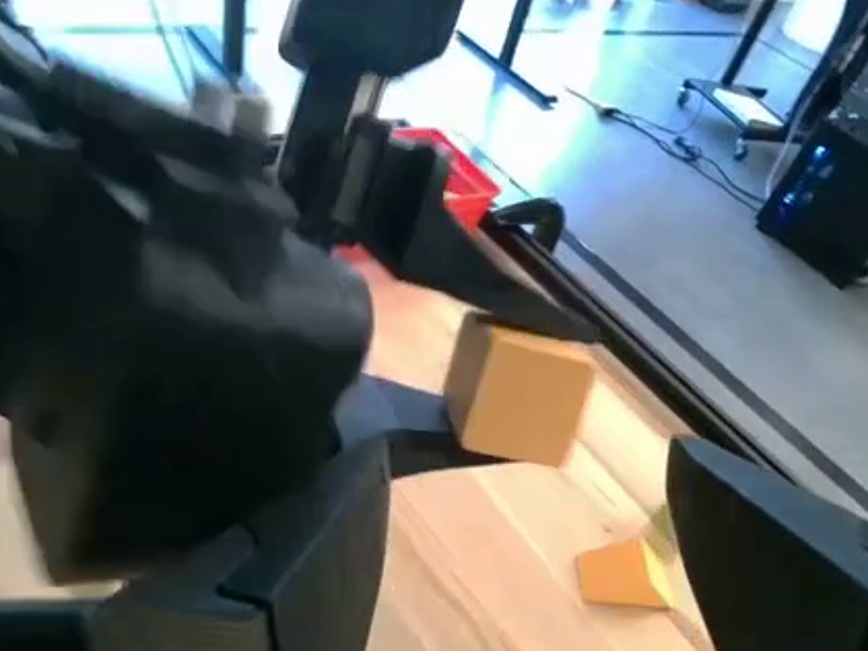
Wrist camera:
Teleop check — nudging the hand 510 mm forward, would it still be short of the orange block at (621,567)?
no

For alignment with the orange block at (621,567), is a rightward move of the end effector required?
yes

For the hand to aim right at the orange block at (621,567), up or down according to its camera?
down

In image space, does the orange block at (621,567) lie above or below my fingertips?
below

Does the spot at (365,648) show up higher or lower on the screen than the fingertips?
lower

